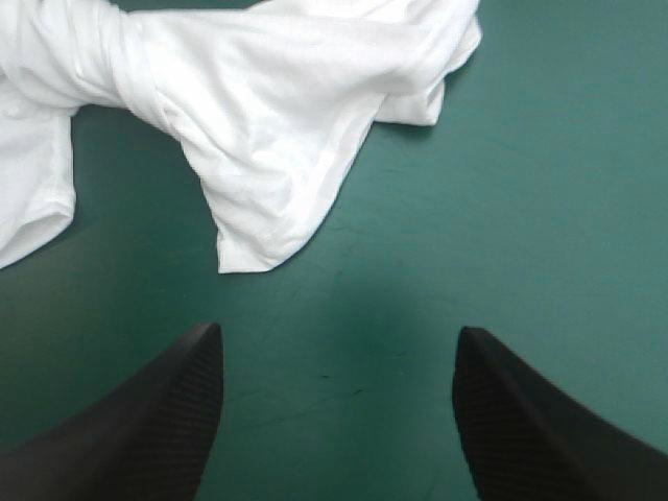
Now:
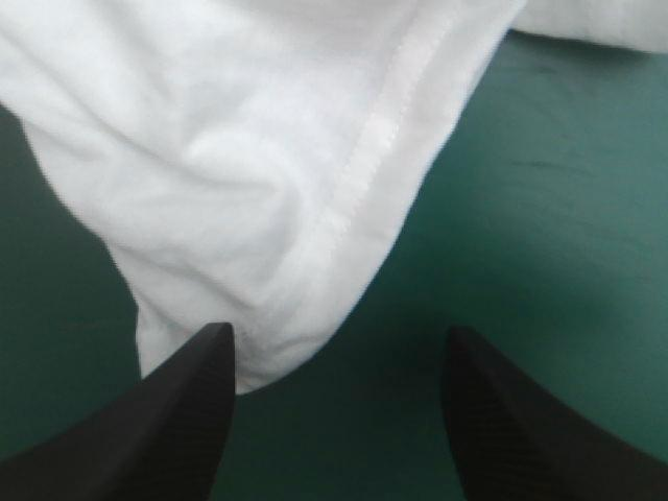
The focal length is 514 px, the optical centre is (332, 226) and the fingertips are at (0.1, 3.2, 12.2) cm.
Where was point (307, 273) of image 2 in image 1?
[297, 209]
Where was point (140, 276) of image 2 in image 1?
[224, 212]
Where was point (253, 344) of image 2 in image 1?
[274, 237]
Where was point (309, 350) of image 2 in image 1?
[298, 244]
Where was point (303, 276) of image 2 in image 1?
[295, 210]
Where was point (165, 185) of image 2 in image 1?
[239, 171]
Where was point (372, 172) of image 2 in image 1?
[323, 172]
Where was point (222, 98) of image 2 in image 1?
[266, 139]
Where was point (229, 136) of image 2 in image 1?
[267, 153]
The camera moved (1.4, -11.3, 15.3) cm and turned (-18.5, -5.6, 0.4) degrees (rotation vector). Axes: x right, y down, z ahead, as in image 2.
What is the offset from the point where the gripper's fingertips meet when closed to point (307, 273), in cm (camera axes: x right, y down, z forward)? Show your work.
Match in image 1: (297, 209)
Lens distortion: small
Without the rotation = (297, 209) rotated by (18.5, 5.6, -0.4) degrees = (346, 35)
Parallax in y = 35 - 273 = -238 px
Pixels from centre = 35 - 226 = -191 px
Depth = (focal length * move down - pixels from centre * move ahead) / parallax = (514 * (-11.3) - (-191) * 15.3) / (-238) = (-5808.2 - (-2922.3)) / (-238) = -2885.9 / (-238) = 12.1 cm
Right of the camera = (x - centre x) * depth / focal length = (307 - 332) * 12.1 / 514 = -0.6 cm
Down from the camera = (y - centre y) * depth / focal length = (273 - 226) * 12.1 / 514 = 1.1 cm
From the fingertips = (right, down, depth) - fingertips = (-0.6, 1.1, 12.1) - (0.1, 3.2, 12.2) = (-0.7, -2.1, -0.1) cm
Between the fingers? no
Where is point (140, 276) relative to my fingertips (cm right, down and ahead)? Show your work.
Match in image 1: (224, 212)
Lens distortion: small
Without the rotation = (224, 212) rotated by (18.5, 5.6, -0.4) degrees = (270, 40)
Parallax in y = 40 - 276 = -236 px
Pixels from centre = 40 - 226 = -186 px
Depth = (focal length * move down - pixels from centre * move ahead) / parallax = (514 * (-11.3) - (-186) * 15.3) / (-236) = (-5808.2 - (-2845.8)) / (-236) = -2962.4 / (-236) = 12.6 cm
Right of the camera = (x - centre x) * depth / focal length = (140 - 332) * 12.6 / 514 = -4.7 cm
Down from the camera = (y - centre y) * depth / focal length = (276 - 226) * 12.6 / 514 = 1.2 cm
From the fingertips = (right, down, depth) - fingertips = (-4.7, 1.2, 12.6) - (0.1, 3.2, 12.2) = (-4.8, -2.0, 0.4) cm
Between the fingers? maybe
